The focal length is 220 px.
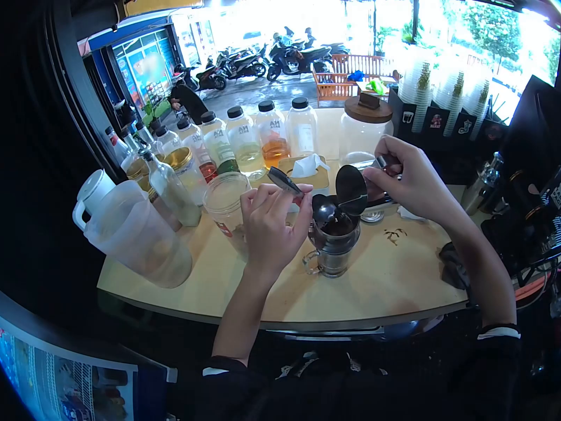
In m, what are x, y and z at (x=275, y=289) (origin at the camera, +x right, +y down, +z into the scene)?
(-0.013, 0.171, 0.445)

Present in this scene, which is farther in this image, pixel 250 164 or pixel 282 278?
pixel 250 164

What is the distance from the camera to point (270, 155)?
655 millimetres

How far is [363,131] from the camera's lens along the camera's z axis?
0.503 meters

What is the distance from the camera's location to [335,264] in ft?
1.322

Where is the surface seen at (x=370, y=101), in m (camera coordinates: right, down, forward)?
(0.214, -0.270, 0.447)

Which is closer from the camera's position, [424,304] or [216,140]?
[424,304]

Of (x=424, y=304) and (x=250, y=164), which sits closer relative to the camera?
(x=424, y=304)

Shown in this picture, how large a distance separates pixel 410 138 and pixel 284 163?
349 millimetres

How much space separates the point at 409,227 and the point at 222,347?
49.2cm

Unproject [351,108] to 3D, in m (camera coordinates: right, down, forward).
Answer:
(0.166, -0.249, 0.458)

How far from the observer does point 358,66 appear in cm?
376.6

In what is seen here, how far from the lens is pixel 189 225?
585 millimetres

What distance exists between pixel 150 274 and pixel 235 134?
449 mm

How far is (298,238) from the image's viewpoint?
0.856 feet

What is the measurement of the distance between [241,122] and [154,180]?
27.1 cm

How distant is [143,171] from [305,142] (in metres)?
0.500

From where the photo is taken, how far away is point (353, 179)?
300 mm

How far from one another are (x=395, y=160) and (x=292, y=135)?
15.09 inches

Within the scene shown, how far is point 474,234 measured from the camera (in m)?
0.169

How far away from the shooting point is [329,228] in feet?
1.182
